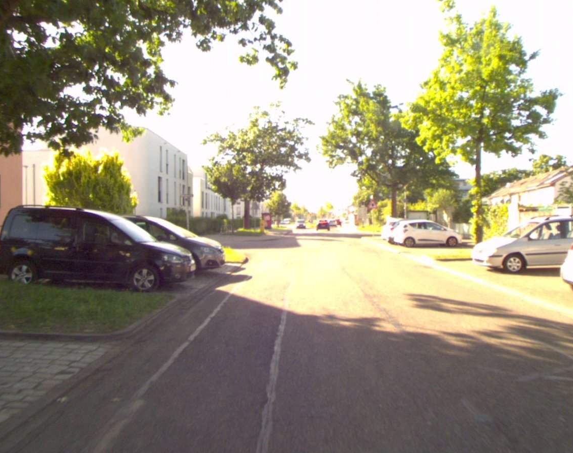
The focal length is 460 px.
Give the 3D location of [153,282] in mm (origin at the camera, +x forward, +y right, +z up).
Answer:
(10112, -2892, -1227)

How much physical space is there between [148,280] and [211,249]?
346 cm

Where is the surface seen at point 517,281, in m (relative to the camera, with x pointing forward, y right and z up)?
(12.32, 6.20, -1.47)

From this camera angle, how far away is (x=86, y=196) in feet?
68.3

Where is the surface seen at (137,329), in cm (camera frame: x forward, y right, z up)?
(711, -227, -157)

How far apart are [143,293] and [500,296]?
8.09 metres

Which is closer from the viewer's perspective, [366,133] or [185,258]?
[185,258]

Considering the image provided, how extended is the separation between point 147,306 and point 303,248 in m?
15.8

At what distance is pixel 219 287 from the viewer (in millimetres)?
12139

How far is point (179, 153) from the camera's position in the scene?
1939 inches

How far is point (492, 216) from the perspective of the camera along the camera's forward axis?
27.3 meters

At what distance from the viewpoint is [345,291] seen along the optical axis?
10561mm

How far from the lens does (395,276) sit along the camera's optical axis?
13.4 meters

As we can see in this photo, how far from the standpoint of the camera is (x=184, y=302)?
9845mm

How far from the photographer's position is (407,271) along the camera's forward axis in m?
14.5

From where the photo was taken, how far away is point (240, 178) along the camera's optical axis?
4153 centimetres

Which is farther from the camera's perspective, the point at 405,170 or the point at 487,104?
the point at 405,170

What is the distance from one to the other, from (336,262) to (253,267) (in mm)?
3120

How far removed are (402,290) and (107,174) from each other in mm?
16295

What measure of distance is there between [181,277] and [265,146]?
44876 mm

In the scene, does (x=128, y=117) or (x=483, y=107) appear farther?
(x=483, y=107)

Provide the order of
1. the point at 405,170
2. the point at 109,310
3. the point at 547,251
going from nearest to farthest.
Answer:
the point at 109,310, the point at 547,251, the point at 405,170

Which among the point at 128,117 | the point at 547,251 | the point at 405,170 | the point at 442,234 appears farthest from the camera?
the point at 405,170
